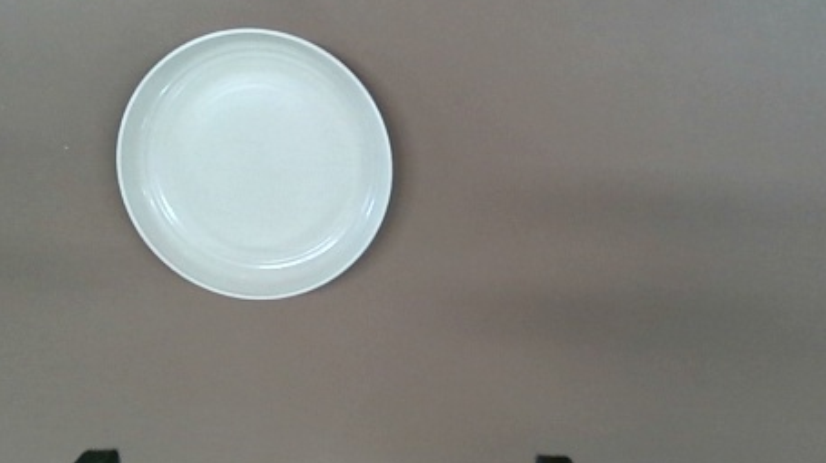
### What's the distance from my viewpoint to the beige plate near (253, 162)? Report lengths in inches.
20.7 inches.

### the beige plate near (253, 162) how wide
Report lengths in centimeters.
Around 20.0 centimeters across.

